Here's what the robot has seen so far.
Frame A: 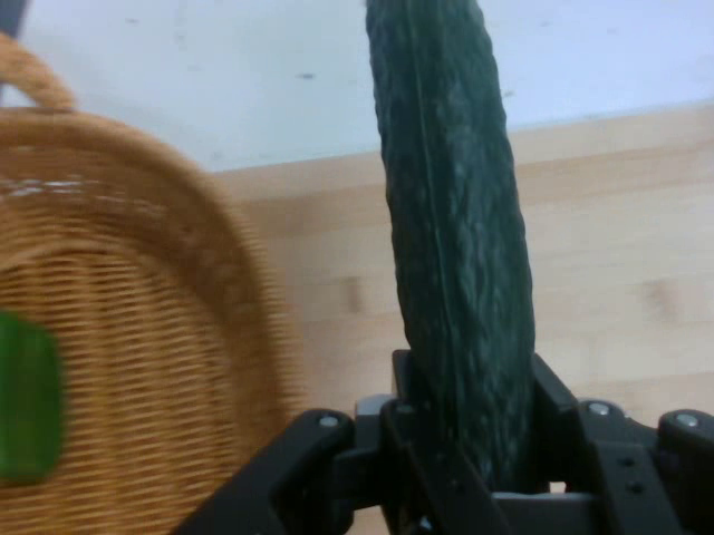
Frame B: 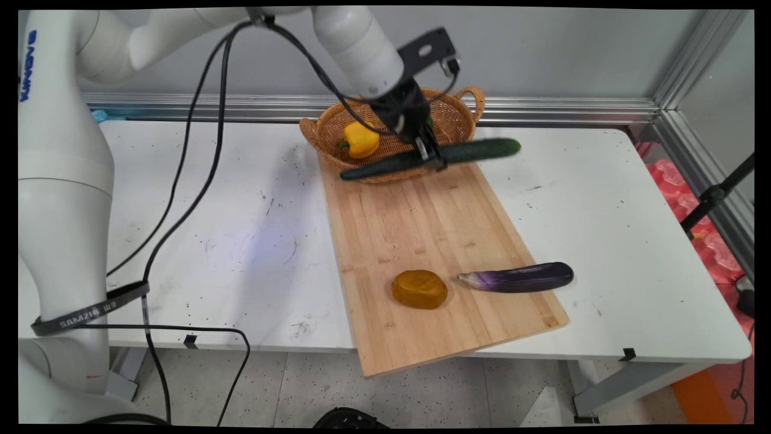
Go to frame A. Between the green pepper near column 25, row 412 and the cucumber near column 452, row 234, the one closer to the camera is the cucumber.
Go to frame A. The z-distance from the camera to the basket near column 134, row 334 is 0.350 meters.
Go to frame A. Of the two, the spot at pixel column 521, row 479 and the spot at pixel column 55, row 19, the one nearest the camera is the spot at pixel column 521, row 479.
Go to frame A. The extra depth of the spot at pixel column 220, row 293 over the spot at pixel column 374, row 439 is 0.200 meters.
